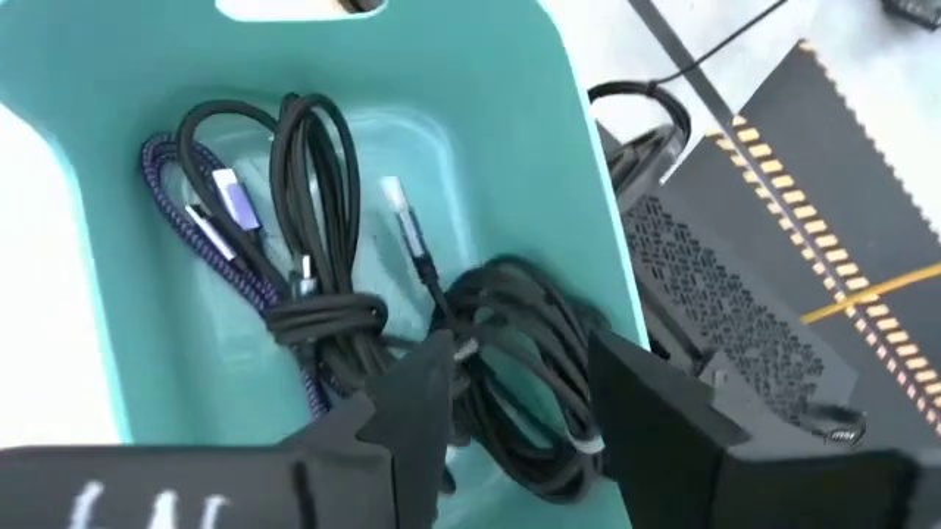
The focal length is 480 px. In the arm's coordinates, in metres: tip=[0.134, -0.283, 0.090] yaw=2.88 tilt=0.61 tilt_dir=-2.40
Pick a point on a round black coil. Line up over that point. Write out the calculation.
Round black coil: pixel (531, 353)
Going straight down, the gripper lands at: (418, 343)
Offset right in the picture ≈ 0.024 m
Offset up in the picture ≈ -0.003 m
Picture right, in the arm's axes = (cos(yaw), sin(yaw)) = (cos(2.88), sin(2.88)) = (-0.966, 0.259)
Picture up, in the arm's axes = (-sin(yaw), cos(yaw)) = (-0.259, -0.966)
Move = offset right * picture right + offset up * picture up = 0.024 * (-0.966, 0.259) + (-0.003) * (-0.259, -0.966) = (-0.022, 0.009) m
New position = tip + move = (0.134, -0.283) + (-0.022, 0.009) = (0.112, -0.274) m
Distance to move = sqrt((-0.022)^2 + 0.009^2) = 0.024 m
Lined up before the move (within 0.02 m)? 0.024 >= 0.02, so no
